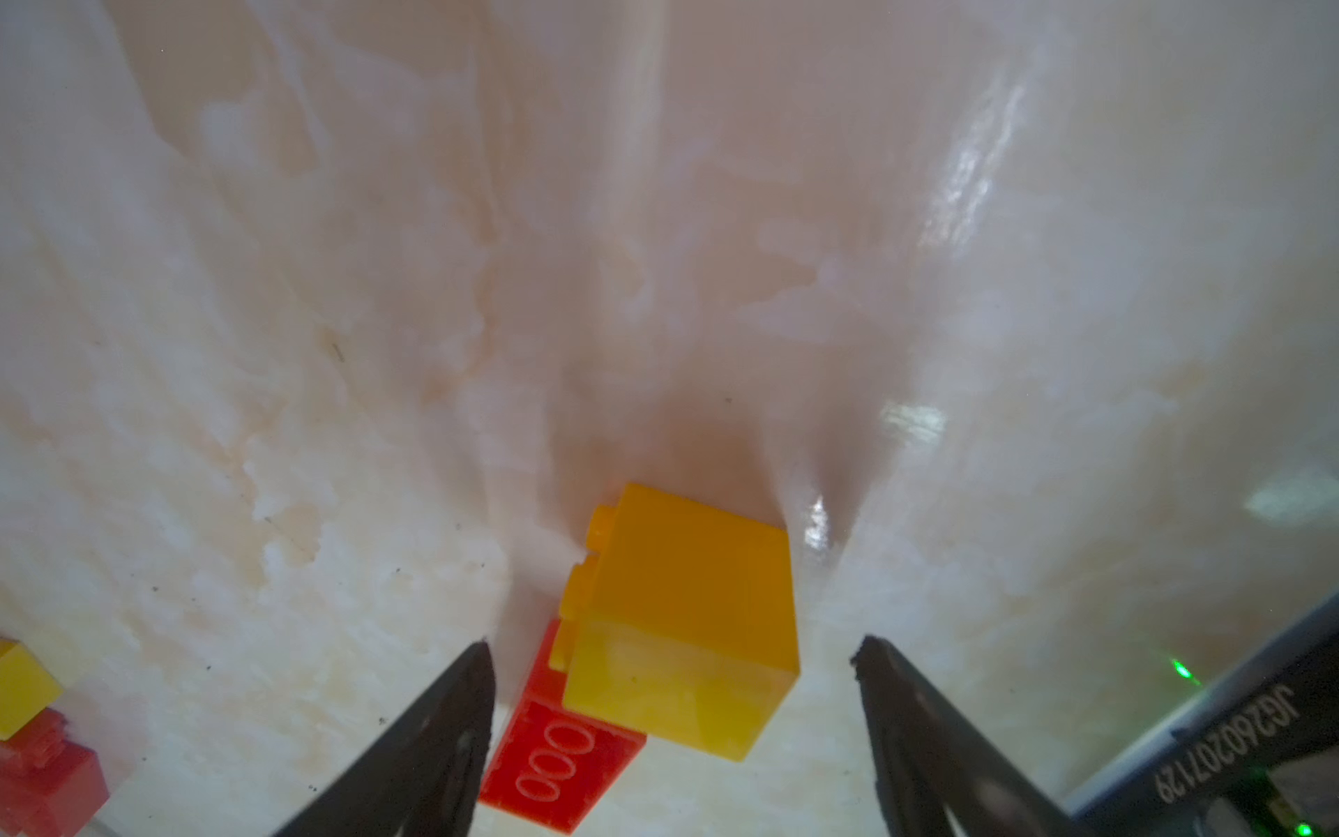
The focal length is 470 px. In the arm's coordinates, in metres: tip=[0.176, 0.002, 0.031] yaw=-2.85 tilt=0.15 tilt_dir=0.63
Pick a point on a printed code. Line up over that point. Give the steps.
Printed code: at (1224, 755)
Going straight down, the gripper lands at: (673, 675)
Error right in the image ≈ 0.129 m
Error up in the image ≈ -0.032 m
Image right, in the arm's axes = (cos(yaw), sin(yaw)) = (cos(-2.85), sin(-2.85)) = (-0.958, -0.287)
Image up, in the arm's axes = (-sin(yaw), cos(yaw)) = (0.287, -0.958)
Move = error right × image right + error up × image up = 0.129 × (-0.958, -0.287) + (-0.032) × (0.287, -0.958) = (-0.133, -0.006) m
Target = tip + move = (0.176, 0.002) + (-0.133, -0.006) = (0.043, -0.004) m
Length of the move = √((-0.133)² + (-0.006)²) = 0.133 m
Already lined up (within 0.02 m)? 0.133 ≥ 0.02, so no
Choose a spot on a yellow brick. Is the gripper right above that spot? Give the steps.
Yellow brick: at (689, 617)
Going straight down, the gripper lands at: (673, 675)
Error right in the image ≈ 0.003 m
Error up in the image ≈ 0.020 m
Image right, in the arm's axes = (cos(yaw), sin(yaw)) = (cos(-2.85), sin(-2.85)) = (-0.958, -0.287)
Image up, in the arm's axes = (-sin(yaw), cos(yaw)) = (0.287, -0.958)
Move = error right × image right + error up × image up = 0.003 × (-0.958, -0.287) + 0.020 × (0.287, -0.958) = (0.003, -0.020) m
Target = tip + move = (0.176, 0.002) + (0.003, -0.020) = (0.179, -0.018) m
Length of the move = √(0.003² + (-0.020)²) = 0.02022 m
Lined up (within 0.02 m)? 0.02022 ≥ 0.02, so no
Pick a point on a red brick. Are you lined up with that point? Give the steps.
Red brick: at (558, 755)
Going straight down, the gripper lands at: (673, 675)
Error right in the image ≈ -0.031 m
Error up in the image ≈ -0.045 m
Image right, in the arm's axes = (cos(yaw), sin(yaw)) = (cos(-2.85), sin(-2.85)) = (-0.958, -0.287)
Image up, in the arm's axes = (-sin(yaw), cos(yaw)) = (0.287, -0.958)
Move = error right × image right + error up × image up = -0.031 × (-0.958, -0.287) + (-0.045) × (0.287, -0.958) = (0.017, 0.052) m
Target = tip + move = (0.176, 0.002) + (0.017, 0.052) = (0.193, 0.054) m
Length of the move = √(0.017² + 0.052²) = 0.055 m
Lined up (within 0.02 m)? 0.055 ≥ 0.02, so no
